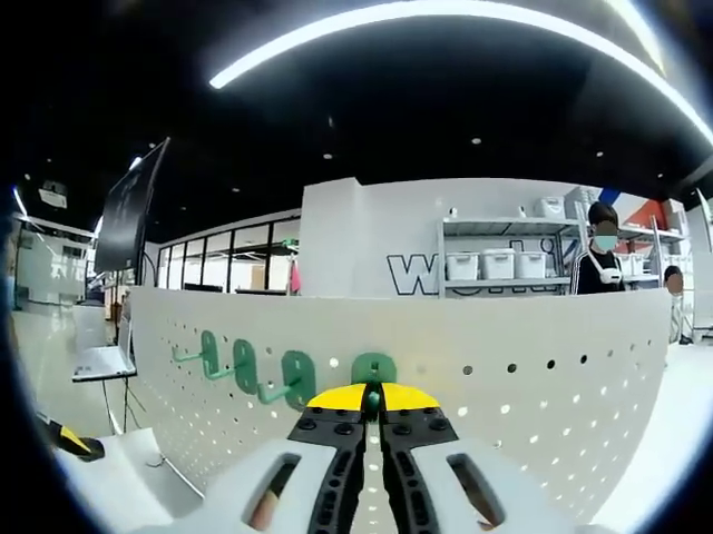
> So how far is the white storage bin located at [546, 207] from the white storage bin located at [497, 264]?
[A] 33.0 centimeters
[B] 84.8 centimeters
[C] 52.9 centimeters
B
